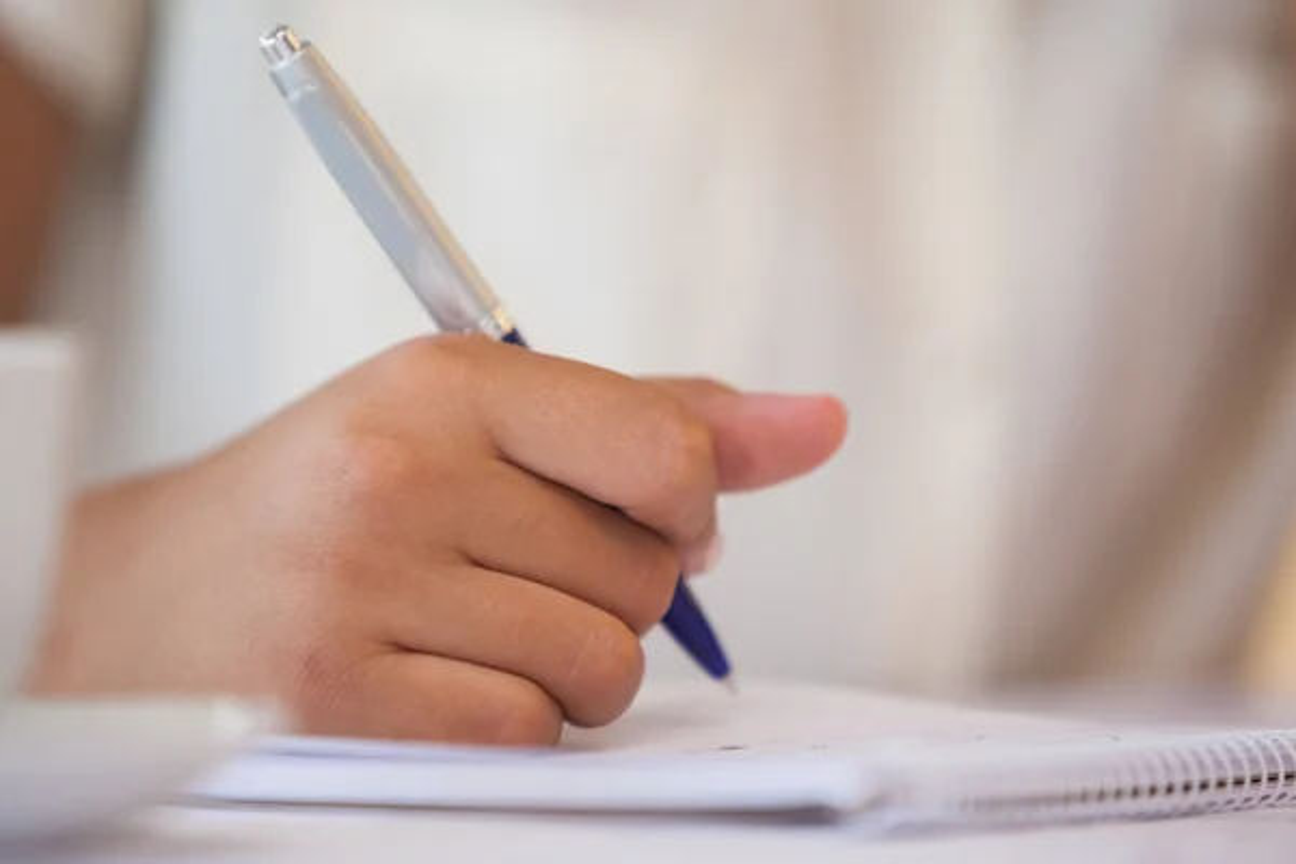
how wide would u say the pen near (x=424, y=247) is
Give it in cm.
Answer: Just about 1.0 cm.
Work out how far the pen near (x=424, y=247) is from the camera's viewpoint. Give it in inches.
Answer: About 15.5 in from the camera.
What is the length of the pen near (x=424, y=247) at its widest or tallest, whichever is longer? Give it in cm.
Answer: Estimated 13.4 cm.
